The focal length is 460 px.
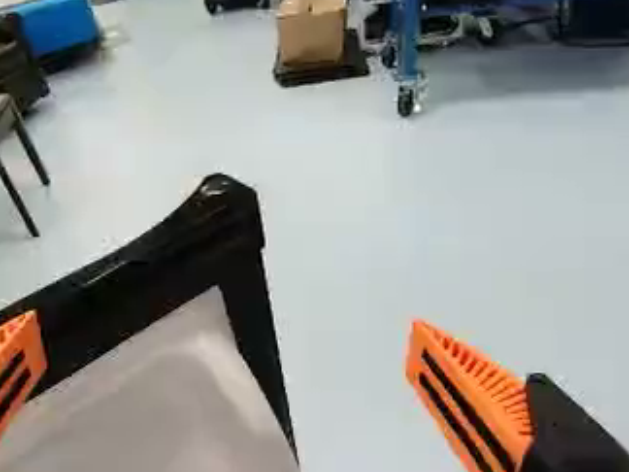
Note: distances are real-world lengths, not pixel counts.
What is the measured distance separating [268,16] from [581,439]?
450.0 cm

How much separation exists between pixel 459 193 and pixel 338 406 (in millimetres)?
902

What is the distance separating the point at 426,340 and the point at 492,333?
1.075 metres

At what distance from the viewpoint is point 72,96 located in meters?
2.952

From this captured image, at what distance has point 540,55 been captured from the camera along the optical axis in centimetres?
255.3

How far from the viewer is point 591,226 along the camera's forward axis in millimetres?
1458

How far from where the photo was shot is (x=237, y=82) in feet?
9.137

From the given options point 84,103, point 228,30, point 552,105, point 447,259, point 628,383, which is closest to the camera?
point 628,383

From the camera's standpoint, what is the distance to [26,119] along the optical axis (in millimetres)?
2708

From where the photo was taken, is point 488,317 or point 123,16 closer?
point 488,317

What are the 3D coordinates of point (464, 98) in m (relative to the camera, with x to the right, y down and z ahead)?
(0.668, -0.626, 2.238)

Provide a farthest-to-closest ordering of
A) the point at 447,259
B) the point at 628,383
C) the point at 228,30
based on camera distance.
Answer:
the point at 228,30 > the point at 447,259 > the point at 628,383

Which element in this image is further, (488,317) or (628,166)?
(628,166)

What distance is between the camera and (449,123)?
2.052m

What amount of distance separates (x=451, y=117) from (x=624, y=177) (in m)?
0.679

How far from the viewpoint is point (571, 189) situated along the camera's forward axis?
5.277 feet

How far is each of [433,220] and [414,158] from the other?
1.339 ft

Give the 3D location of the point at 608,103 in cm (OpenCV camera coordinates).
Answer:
(115.2, -52.9, 205.7)

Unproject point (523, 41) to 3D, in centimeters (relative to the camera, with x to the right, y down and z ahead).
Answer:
(112.4, -106.7, 274.8)

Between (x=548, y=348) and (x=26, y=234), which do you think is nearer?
(x=548, y=348)

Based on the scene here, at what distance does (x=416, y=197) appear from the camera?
1.646 metres

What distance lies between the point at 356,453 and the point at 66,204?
1.510 meters

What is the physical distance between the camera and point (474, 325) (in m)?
1.198
